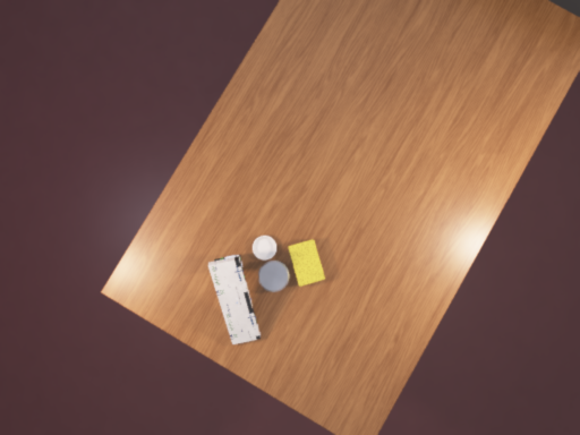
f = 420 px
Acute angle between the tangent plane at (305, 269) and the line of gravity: 90°
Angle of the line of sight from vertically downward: 4°
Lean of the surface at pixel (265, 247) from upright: 89°
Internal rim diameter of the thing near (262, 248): 6 cm
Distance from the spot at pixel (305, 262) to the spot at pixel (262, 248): 13 cm
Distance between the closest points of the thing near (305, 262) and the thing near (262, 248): 3 cm
